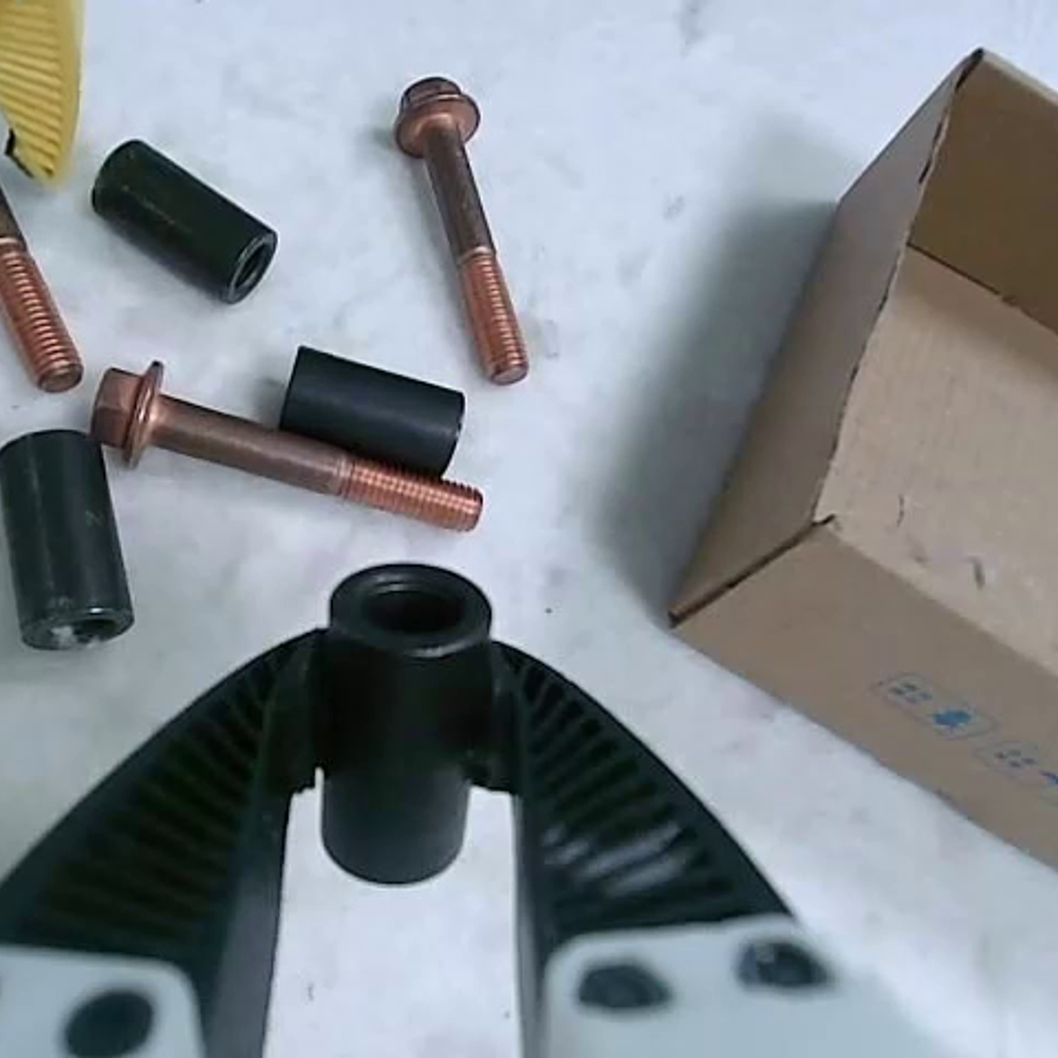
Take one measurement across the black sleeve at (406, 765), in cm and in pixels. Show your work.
Physical size ~ 4.2 cm
Edges: (406, 565), (406, 884)
Apparent size = 884 - 565 = 319 px
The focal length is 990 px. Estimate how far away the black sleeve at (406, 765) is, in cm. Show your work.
Distance from the camera = focal length * physical size / apparent size = 990 * 4.2 / 319 = 13.0 cm
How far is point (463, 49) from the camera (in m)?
0.26
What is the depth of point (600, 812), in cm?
9.8
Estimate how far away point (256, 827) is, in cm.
9.6
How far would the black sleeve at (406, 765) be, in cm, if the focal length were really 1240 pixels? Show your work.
Distance from the camera = focal length * physical size / apparent size = 1240 * 4.2 / 319 = 16.3 cm
